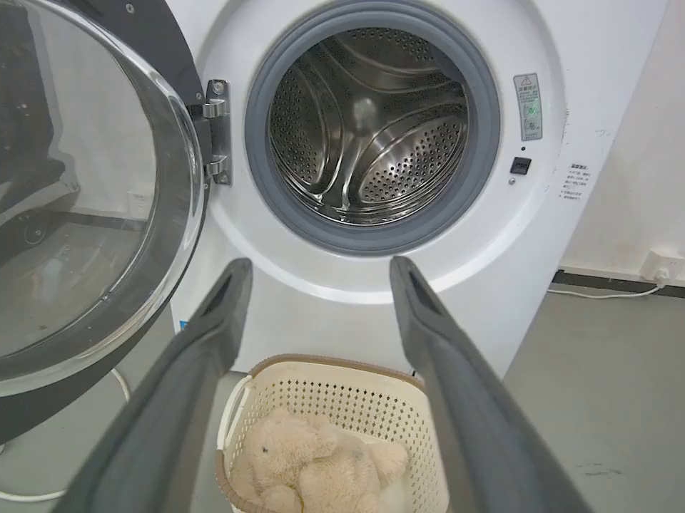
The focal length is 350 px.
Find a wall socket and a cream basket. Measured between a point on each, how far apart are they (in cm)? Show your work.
Wall socket: at (663, 258), depth ≈ 101.7 cm
Cream basket: at (372, 400), depth ≈ 57.9 cm
Offset in the image plane ≈ 96.9 cm
Depth offset = 101.7 - 57.9 = 43.8 cm
Total distance = √(offset in the image plane² + depth offset²) = √(96.9² + 43.8²) = 106.3 cm
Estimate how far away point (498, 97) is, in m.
0.430
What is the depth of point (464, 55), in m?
0.405
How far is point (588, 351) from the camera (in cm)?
85.4
